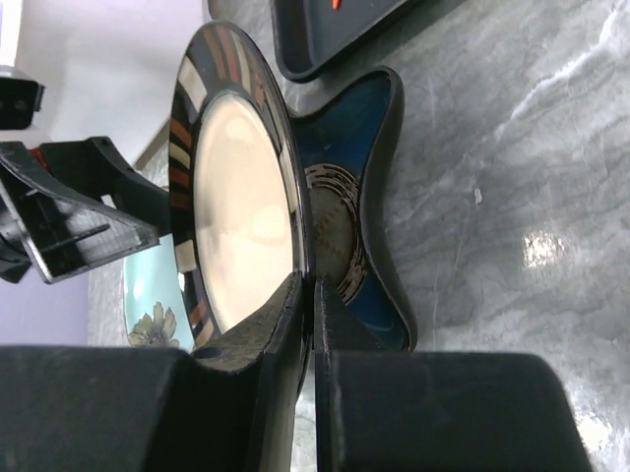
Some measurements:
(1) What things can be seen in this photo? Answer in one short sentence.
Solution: There are gripper jaws, a cream plate with a striped dark rim, a dark blue dish with pointed corners, a pale green dish with a flower design, a dark tray and a grey marbled surface.
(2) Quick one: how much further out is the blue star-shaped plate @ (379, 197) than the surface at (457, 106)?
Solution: About 3.2 cm.
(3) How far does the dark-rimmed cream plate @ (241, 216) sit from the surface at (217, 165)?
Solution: About 4.7 cm.
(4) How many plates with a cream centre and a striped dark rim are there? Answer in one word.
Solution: One
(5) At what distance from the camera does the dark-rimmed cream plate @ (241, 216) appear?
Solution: About 23.7 cm.
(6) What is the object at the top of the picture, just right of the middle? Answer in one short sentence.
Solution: It is a dark tray with a raised rim.
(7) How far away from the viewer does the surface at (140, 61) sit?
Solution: About 34.6 cm.
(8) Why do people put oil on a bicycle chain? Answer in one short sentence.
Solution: Oil reduces friction and helps keep the chain from rusting.
